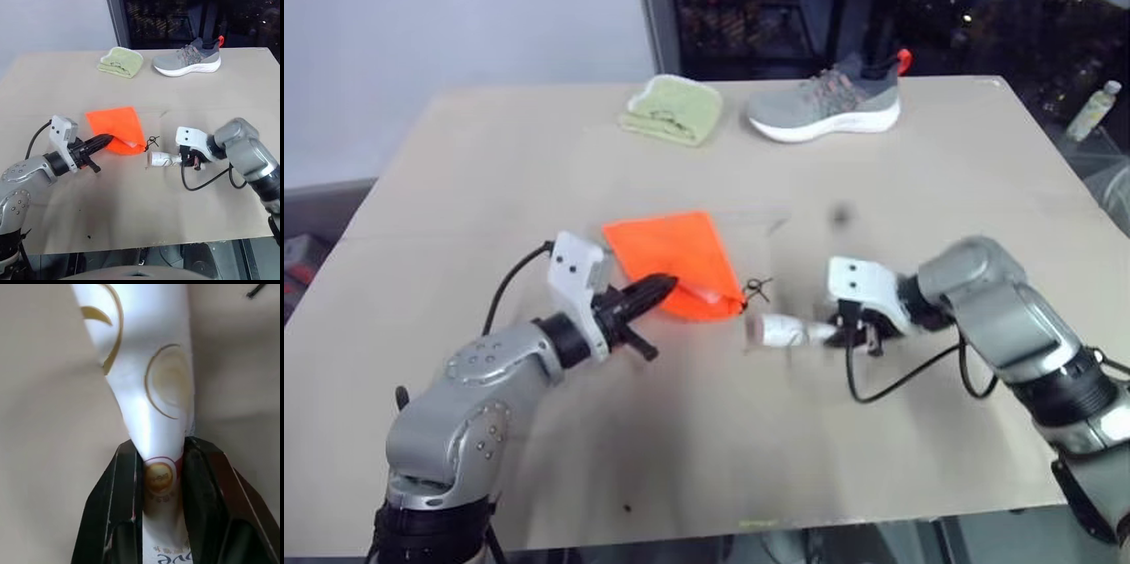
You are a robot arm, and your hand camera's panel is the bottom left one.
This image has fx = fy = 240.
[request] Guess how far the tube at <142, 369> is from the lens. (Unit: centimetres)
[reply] ~6.3 centimetres
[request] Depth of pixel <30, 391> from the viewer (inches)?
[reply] ~4.5 inches
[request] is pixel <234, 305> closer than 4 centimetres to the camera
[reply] no
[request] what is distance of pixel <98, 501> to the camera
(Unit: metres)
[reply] ~0.063 metres
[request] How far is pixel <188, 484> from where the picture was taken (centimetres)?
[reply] ~7.1 centimetres
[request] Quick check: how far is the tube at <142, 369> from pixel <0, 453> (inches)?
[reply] ~3.7 inches
